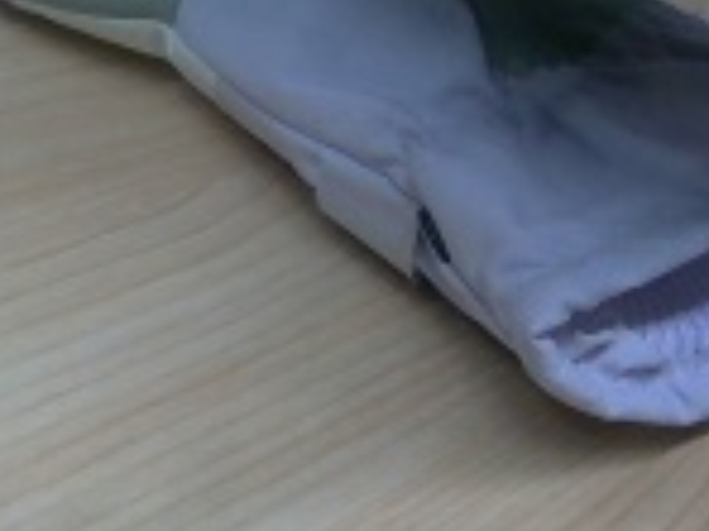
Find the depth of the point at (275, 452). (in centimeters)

About 16.6 centimetres

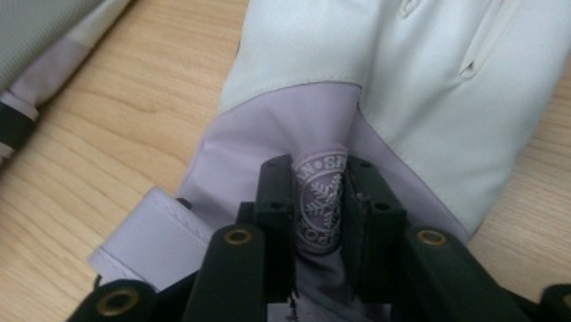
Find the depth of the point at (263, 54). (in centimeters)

About 9.9 centimetres

